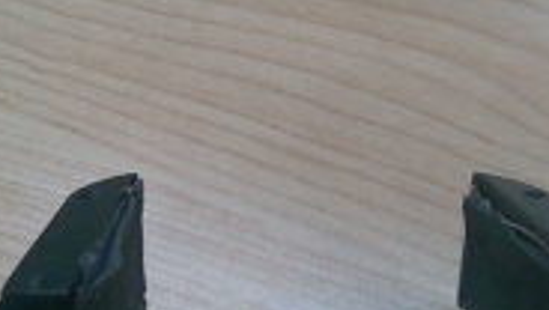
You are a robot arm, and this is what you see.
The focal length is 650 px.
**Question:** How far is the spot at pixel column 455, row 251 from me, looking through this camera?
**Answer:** 5.2 in from the camera.

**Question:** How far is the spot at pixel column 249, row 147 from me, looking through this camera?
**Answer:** 6.1 in from the camera.

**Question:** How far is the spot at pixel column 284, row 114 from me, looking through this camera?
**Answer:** 6.3 in from the camera.

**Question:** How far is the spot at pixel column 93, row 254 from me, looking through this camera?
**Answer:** 2.9 in from the camera.

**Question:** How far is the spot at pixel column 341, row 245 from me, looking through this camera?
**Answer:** 5.3 in from the camera.

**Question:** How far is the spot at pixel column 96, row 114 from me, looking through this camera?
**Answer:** 6.7 in from the camera.

